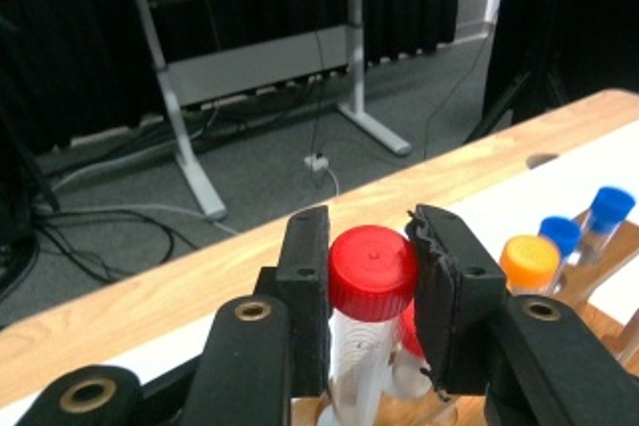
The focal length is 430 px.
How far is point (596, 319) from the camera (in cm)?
27.5
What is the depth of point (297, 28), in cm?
186.8
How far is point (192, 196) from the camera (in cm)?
155.6
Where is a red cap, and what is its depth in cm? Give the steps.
Pixel: (373, 267)
Opposite edges: (373, 225), (373, 321)
Apparent size = 321 − 225 = 96 px
True size ≈ 2.1 cm
Distance = focal length × true size ÷ apparent size = 430 × 2.1 ÷ 96 = 9.4 cm
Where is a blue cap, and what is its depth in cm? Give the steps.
Pixel: (614, 204)
Opposite edges: (599, 231), (620, 190)
Apparent size = √((620 − 599)² + (231 − 190)²) = 46 px
True size ≈ 2.1 cm
Distance = focal length × true size ÷ apparent size = 430 × 2.1 ÷ 46 = 19.6 cm
